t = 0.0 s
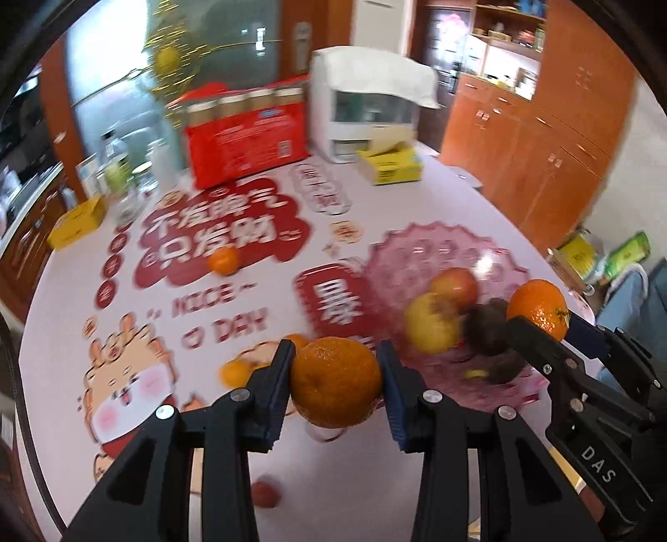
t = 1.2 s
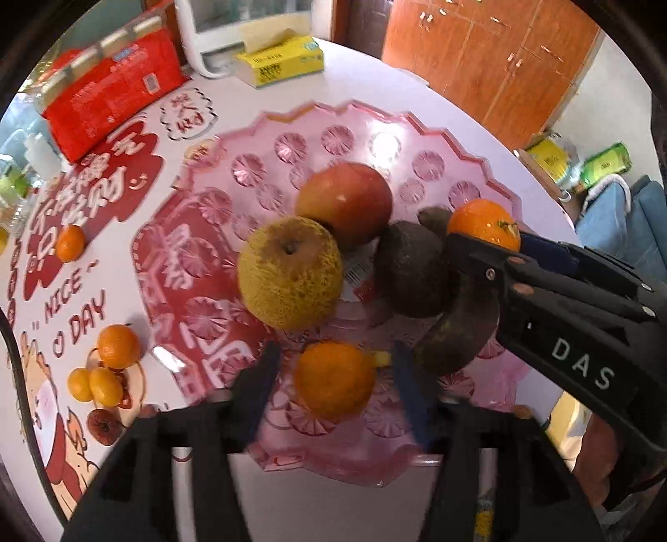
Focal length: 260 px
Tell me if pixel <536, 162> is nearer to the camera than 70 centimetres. no
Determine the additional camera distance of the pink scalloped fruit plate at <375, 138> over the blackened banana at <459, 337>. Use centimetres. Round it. About 7 centimetres.
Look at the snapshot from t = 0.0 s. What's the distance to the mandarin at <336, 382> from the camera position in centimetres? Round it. 9 centimetres or so.
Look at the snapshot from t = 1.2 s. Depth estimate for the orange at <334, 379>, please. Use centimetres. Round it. 11 centimetres, roughly.
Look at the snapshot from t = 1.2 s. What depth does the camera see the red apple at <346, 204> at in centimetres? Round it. Estimated at 16 centimetres.
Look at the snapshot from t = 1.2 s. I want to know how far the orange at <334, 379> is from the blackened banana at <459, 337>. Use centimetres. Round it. Best guess: 8 centimetres.
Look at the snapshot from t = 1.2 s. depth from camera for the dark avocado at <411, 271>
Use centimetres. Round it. 15 centimetres, roughly.
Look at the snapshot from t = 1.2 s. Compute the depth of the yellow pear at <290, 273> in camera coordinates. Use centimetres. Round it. It's roughly 13 centimetres from the lens.
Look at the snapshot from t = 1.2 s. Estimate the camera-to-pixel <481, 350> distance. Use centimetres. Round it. It's 14 centimetres away.
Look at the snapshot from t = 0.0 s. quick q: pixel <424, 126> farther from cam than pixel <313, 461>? yes
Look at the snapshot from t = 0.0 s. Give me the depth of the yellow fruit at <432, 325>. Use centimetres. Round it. 25 centimetres or so.
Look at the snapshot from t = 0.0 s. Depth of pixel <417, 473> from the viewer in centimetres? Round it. Maybe 21 centimetres.
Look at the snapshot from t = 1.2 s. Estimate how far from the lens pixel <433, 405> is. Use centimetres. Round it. I'd estimate 7 centimetres.
